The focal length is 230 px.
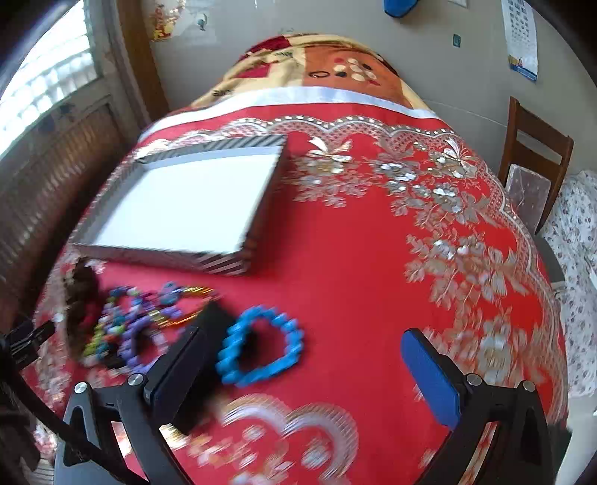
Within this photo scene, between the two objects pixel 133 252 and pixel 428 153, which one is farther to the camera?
pixel 428 153

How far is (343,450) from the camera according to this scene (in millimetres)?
122

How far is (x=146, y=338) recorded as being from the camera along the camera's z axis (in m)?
0.175

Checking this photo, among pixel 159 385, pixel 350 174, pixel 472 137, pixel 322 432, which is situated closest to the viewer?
pixel 159 385

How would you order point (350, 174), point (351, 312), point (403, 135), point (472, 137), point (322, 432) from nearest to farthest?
point (322, 432) → point (351, 312) → point (350, 174) → point (403, 135) → point (472, 137)

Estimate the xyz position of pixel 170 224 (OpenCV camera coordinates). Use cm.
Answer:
(-17.1, -5.3, 26.6)

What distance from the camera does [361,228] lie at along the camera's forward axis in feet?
0.771

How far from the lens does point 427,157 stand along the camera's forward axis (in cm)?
30.8

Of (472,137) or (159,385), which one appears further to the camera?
(472,137)

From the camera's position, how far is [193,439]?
0.421ft

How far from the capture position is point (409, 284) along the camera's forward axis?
0.635ft

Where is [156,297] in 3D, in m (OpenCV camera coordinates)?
(-0.141, 0.032, 0.193)

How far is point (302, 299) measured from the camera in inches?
7.68

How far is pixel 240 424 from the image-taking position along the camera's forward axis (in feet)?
0.451

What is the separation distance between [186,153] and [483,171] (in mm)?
522

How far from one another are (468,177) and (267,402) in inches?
15.83

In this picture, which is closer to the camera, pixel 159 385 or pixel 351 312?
pixel 159 385

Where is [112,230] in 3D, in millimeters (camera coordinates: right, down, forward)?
(-306, -55, 281)

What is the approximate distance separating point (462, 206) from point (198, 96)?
2.887 ft

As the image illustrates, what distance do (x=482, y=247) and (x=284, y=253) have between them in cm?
23.1

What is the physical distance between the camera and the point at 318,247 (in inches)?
8.86

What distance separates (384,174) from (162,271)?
1.012ft

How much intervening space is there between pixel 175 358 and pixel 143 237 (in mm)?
257
